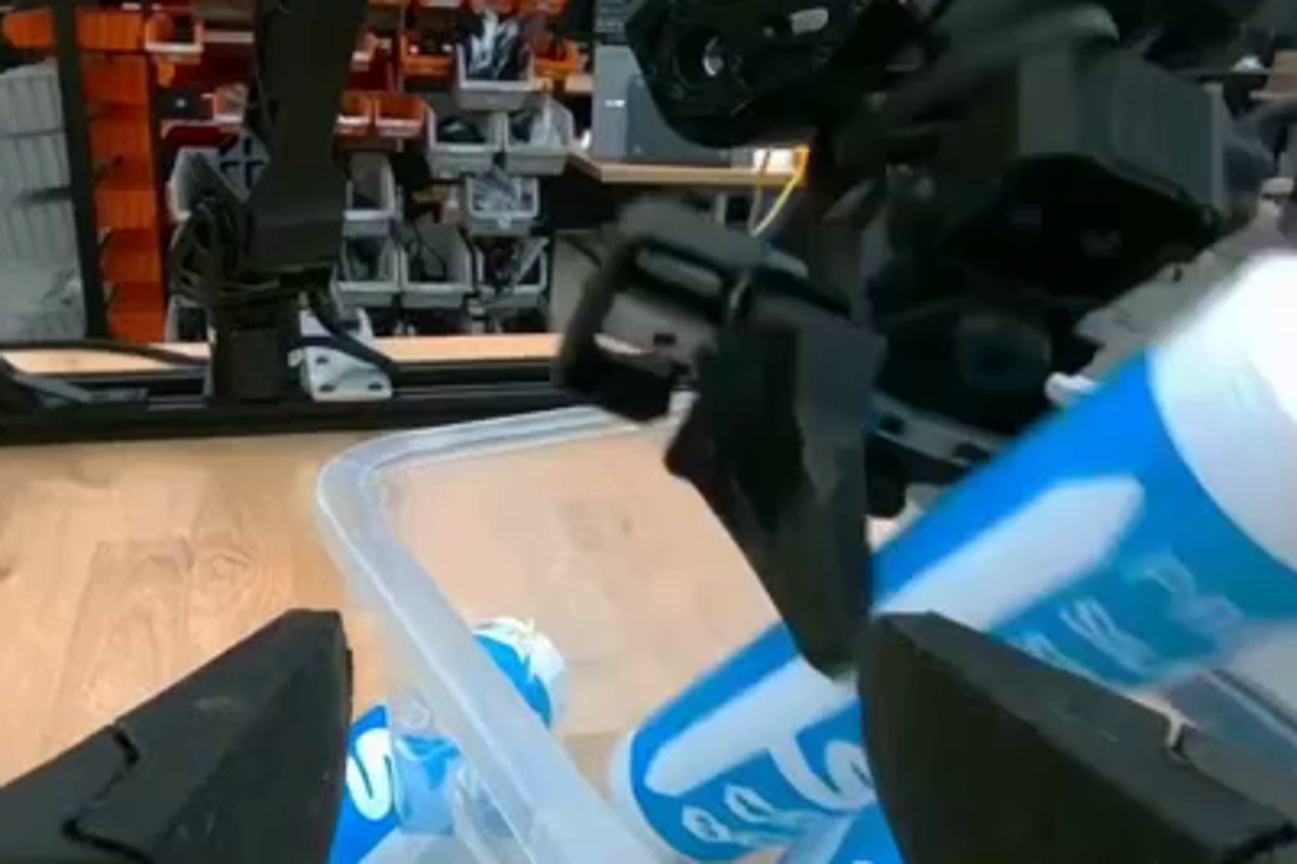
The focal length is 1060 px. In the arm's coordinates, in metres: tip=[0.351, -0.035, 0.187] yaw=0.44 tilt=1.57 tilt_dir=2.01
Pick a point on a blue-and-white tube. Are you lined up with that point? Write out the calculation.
Blue-and-white tube: at (1279, 477)
Where the gripper would land if lowered straight down: below the picture
Error right in the picture: about 0.098 m
Error up in the picture: about 0.040 m
Picture right, in the arm's axes = (cos(yaw), sin(yaw)) = (cos(0.44), sin(0.44)) = (0.905, 0.426)
Picture up, in the arm's axes = (-sin(yaw), cos(yaw)) = (-0.426, 0.905)
Move = error right * picture right + error up * picture up = 0.098 * (0.905, 0.426) + 0.040 * (-0.426, 0.905) = (0.072, 0.078) m
Goal = tip + move = (0.351, -0.035) + (0.072, 0.078) = (0.423, 0.043) m
Length of the move = sqrt(0.072^2 + 0.078^2) = 0.106 m
Lined up (within 0.02 m)? 0.106 >= 0.02, so no
